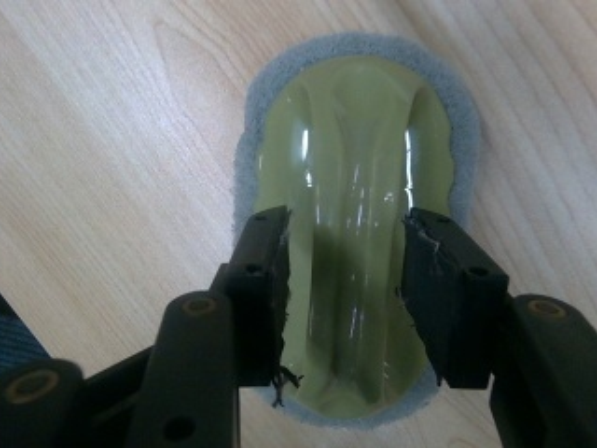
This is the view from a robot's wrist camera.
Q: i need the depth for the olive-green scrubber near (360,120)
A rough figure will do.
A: about 4 inches
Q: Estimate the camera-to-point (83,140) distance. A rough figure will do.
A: about 6 inches
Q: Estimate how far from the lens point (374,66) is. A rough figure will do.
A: about 4 inches
